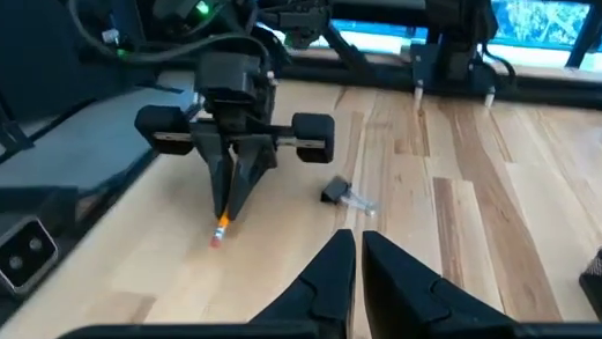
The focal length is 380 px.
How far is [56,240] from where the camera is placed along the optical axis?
0.317 meters

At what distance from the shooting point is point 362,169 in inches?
16.54

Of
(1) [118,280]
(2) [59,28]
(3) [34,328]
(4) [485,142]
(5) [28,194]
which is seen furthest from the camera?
(2) [59,28]

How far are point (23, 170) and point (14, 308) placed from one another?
74.77 inches

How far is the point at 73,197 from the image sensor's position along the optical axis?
34.9 cm

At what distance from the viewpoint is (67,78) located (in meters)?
2.233

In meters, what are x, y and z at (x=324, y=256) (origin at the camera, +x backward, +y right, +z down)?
(-0.085, 0.005, 0.020)

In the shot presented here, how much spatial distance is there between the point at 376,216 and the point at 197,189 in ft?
0.606

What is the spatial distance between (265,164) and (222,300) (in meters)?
0.126

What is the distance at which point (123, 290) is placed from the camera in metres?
0.292

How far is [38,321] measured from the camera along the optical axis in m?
0.273

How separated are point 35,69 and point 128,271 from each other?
2233 millimetres

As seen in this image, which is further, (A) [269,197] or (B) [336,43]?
(B) [336,43]

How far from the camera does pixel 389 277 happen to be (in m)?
0.073

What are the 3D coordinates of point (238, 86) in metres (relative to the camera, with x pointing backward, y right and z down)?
(-0.301, -0.048, -0.065)

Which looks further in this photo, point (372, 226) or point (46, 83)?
point (46, 83)

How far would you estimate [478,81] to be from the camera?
560 mm

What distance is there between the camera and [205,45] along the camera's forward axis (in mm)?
333

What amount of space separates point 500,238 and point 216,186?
26.2cm

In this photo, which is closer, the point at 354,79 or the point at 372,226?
the point at 372,226

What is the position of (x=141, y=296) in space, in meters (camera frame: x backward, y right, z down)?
(-0.287, -0.120, 0.096)

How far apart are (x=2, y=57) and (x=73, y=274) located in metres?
2.124

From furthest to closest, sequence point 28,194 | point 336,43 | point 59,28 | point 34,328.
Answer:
point 59,28, point 336,43, point 28,194, point 34,328
